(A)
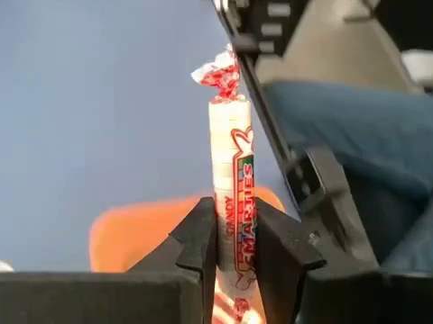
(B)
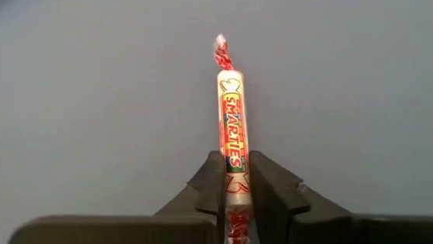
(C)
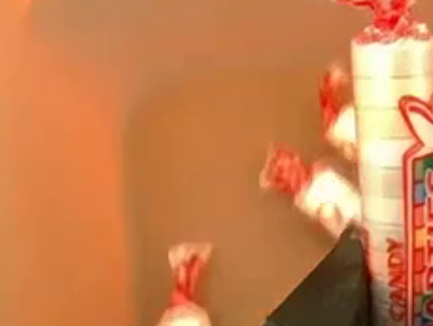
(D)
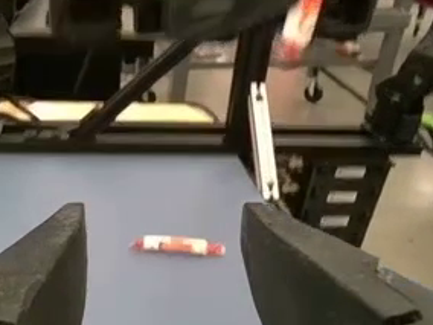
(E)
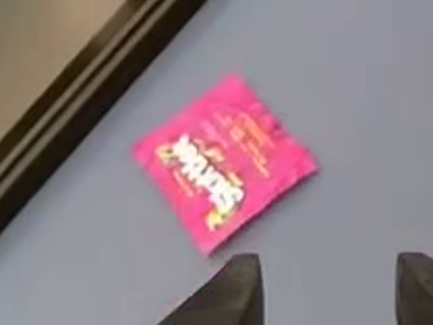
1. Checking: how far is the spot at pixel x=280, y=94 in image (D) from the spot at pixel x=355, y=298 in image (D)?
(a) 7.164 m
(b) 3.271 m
b
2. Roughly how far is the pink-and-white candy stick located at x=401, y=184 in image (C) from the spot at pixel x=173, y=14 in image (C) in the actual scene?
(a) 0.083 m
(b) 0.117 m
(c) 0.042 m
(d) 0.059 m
a
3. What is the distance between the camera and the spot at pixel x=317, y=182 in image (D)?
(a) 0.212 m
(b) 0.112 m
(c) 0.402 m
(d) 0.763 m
d
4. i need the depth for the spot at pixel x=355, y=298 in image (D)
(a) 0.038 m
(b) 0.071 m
b
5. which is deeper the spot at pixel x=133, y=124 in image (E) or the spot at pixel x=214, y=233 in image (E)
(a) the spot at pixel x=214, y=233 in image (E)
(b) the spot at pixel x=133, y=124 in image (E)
b
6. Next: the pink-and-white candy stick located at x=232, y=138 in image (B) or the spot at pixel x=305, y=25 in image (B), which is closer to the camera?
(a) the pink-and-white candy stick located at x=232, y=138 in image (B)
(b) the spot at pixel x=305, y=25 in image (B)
a
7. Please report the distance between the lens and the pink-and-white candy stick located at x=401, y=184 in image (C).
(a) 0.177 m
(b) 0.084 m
b
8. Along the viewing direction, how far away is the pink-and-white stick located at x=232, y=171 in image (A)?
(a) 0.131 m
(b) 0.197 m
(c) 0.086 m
c
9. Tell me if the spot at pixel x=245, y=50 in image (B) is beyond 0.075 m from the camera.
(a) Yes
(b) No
a
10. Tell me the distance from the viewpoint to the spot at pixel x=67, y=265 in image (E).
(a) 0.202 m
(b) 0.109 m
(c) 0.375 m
c
